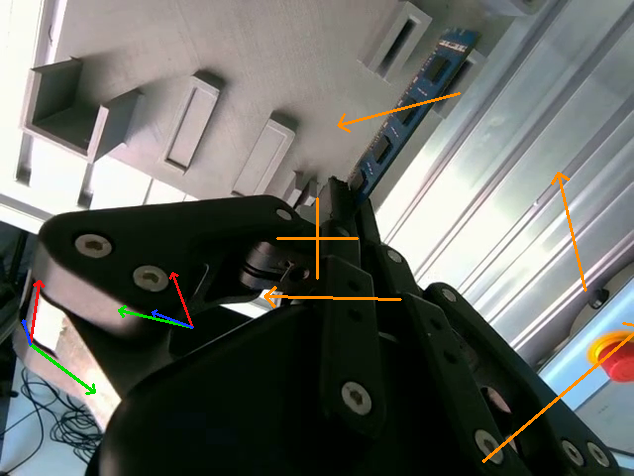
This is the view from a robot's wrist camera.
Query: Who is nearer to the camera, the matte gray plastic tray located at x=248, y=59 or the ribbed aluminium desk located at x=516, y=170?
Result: matte gray plastic tray
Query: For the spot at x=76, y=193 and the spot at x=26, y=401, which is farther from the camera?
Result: spot at x=26, y=401
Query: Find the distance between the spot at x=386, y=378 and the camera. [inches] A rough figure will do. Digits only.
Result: 3
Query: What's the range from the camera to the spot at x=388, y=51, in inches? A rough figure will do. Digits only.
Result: 8
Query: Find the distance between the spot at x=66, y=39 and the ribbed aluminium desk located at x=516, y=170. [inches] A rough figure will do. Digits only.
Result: 11
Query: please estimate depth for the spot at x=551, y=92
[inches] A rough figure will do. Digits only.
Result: 9
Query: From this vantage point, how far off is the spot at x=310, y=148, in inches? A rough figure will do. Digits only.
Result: 9
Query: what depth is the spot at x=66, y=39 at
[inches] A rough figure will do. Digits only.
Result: 8
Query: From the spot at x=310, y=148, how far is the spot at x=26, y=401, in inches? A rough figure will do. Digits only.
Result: 70
